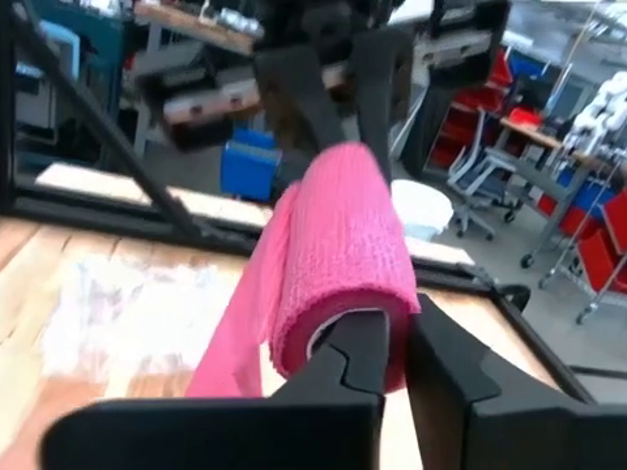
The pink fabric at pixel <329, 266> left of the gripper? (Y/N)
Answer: Y
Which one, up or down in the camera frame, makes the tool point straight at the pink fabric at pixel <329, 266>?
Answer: Up
